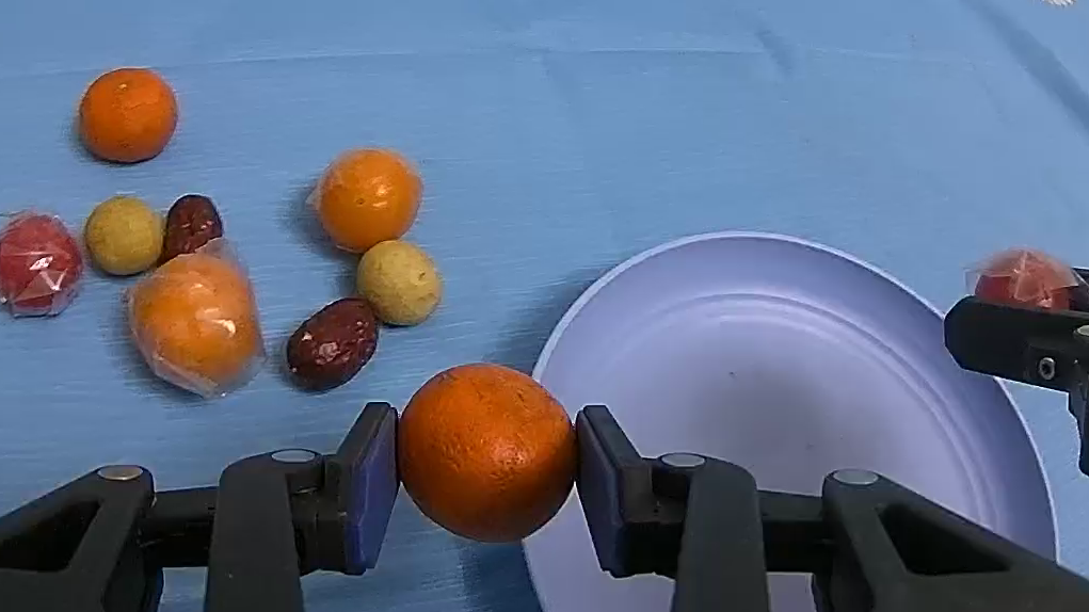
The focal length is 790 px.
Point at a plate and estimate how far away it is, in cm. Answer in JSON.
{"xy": [783, 359], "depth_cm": 27.1}
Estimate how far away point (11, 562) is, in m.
0.071
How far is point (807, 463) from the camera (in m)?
0.246
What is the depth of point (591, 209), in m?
0.308
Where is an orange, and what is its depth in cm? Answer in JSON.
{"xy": [485, 452], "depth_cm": 13.5}
